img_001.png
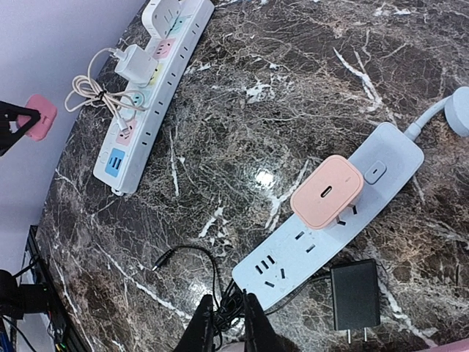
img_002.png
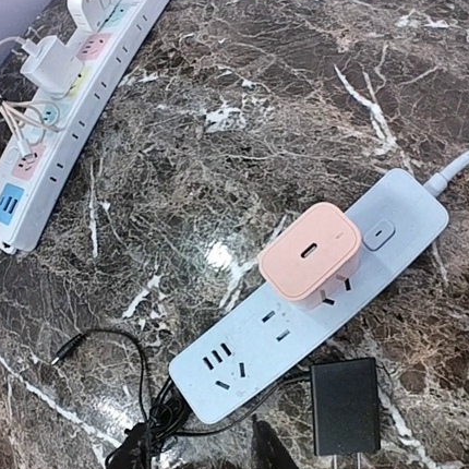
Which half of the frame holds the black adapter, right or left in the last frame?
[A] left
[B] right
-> B
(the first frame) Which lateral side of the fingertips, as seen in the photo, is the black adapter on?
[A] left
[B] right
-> B
